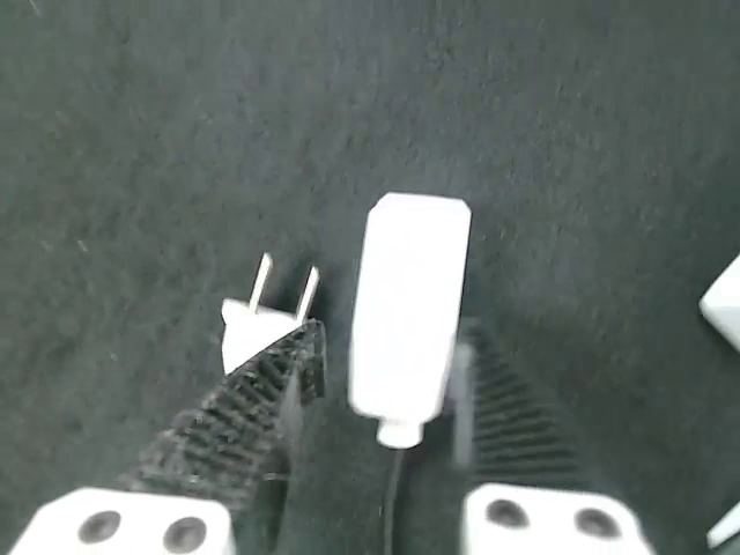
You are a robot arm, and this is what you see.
the white plug seen at (414, 251) physical width: 2.5 cm
the white plug seen at (414, 251) overall length: 6.2 cm
